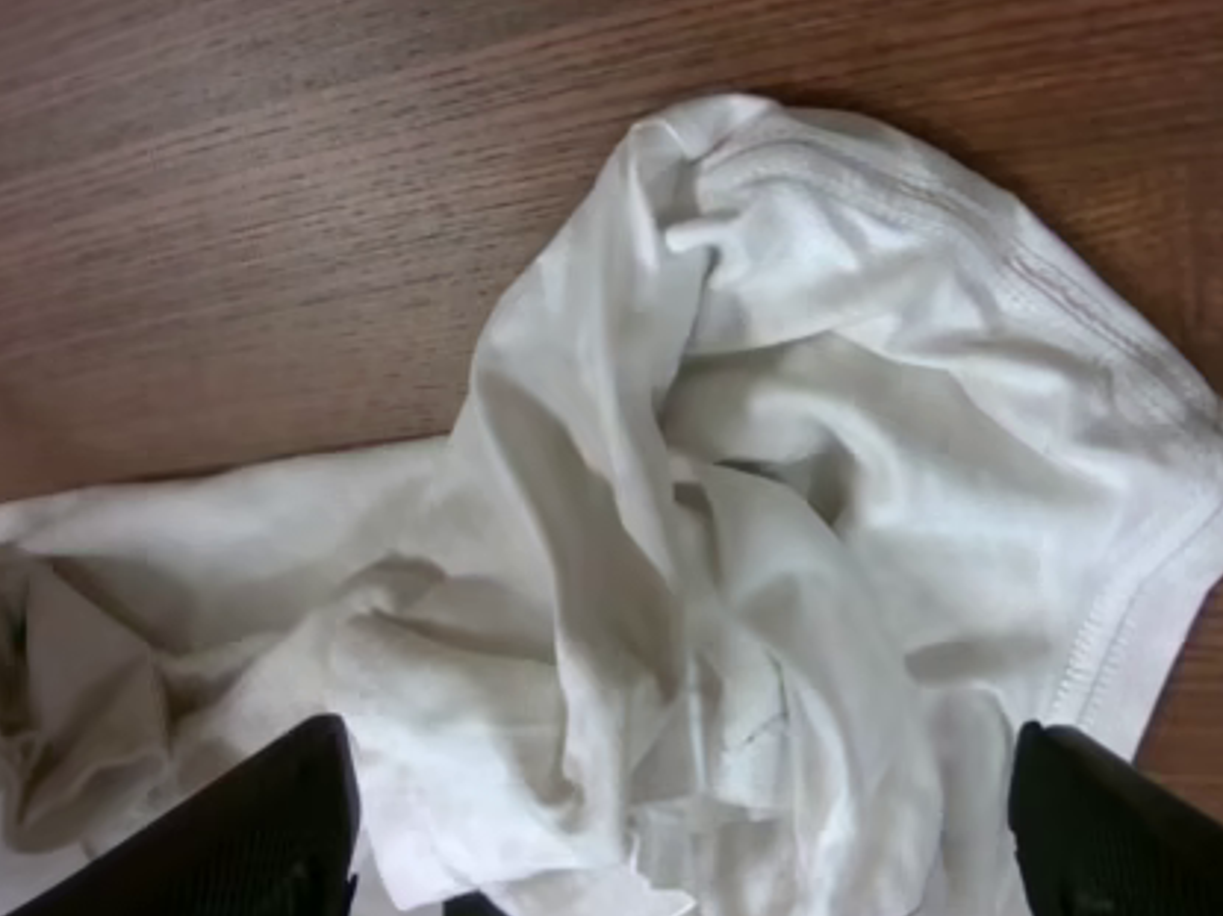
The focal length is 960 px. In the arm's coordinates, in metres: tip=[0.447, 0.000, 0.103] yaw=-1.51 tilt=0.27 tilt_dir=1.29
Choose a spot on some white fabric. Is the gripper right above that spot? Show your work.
White fabric: at (841, 496)
Where the gripper would land: (837, 435)
Gap right in the image ≈ 0.001 m
Gap up in the image ≈ -0.014 m
Image right, in the arm's axes = (cos(yaw), sin(yaw)) = (cos(-1.51), sin(-1.51)) = (0.061, -0.998)
Image up, in the arm's axes = (-sin(yaw), cos(yaw)) = (0.998, 0.061)
Move = gap right × image right + gap up × image up = 0.001 × (0.061, -0.998) + (-0.014) × (0.998, 0.061) = (-0.014, -0.002) m
New position = tip + move = (0.447, 0.000) + (-0.014, -0.002) = (0.433, -0.002) m
Length of the move = √((-0.014)² + (-0.002)²) = 0.014 m
Lined up (within 0.02 m)? 0.014 < 0.02, so yes
